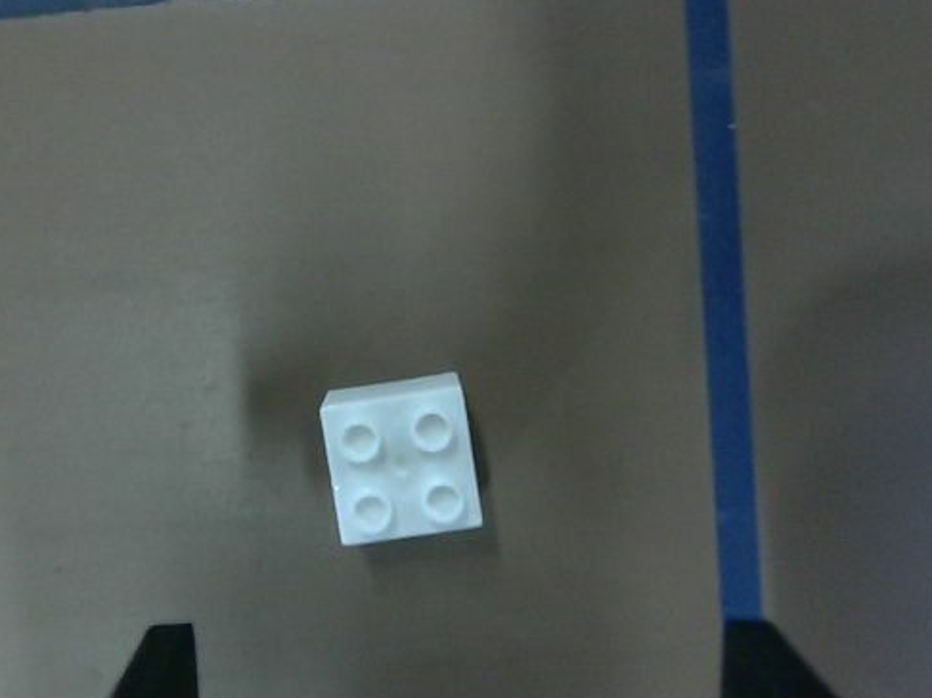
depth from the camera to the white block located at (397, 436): 19 cm.
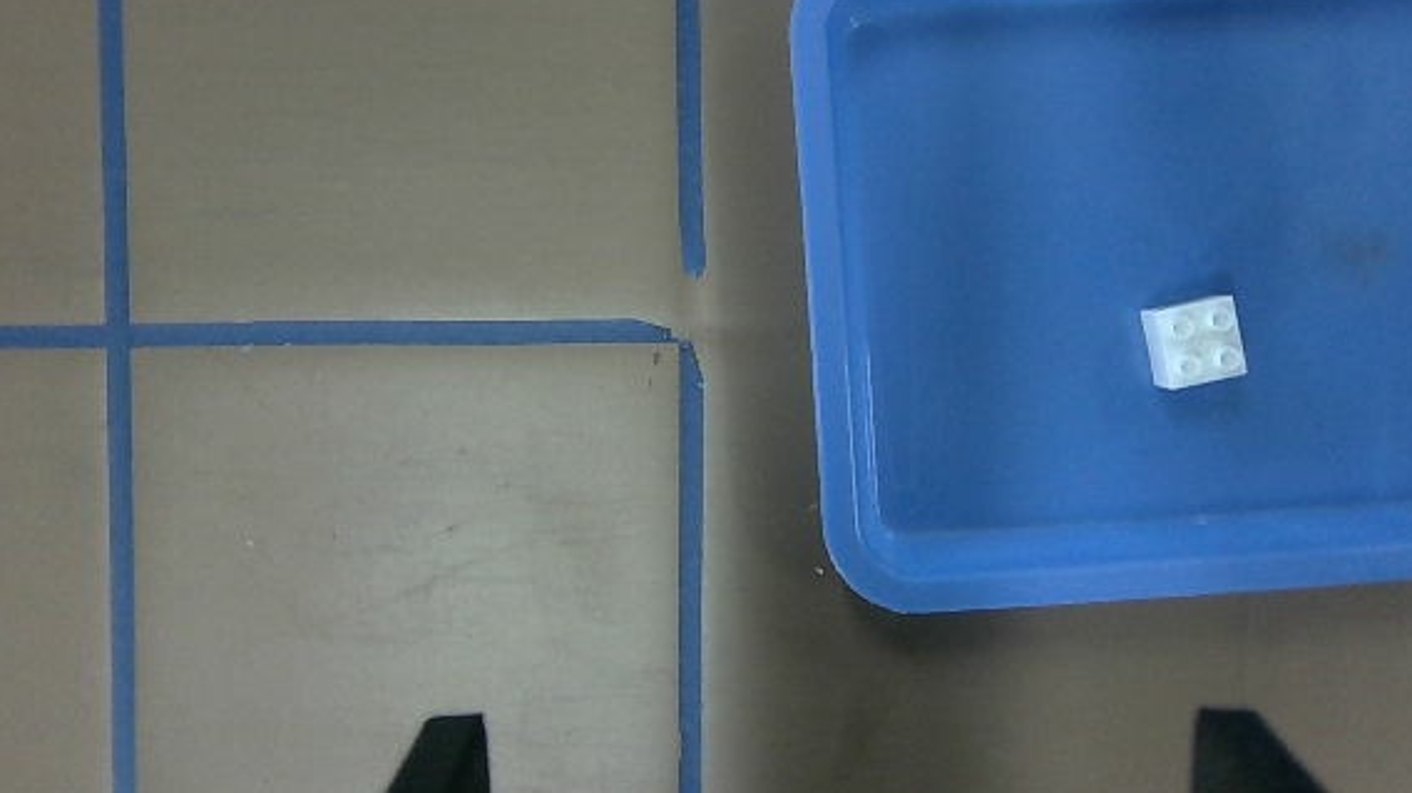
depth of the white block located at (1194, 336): 46 cm.
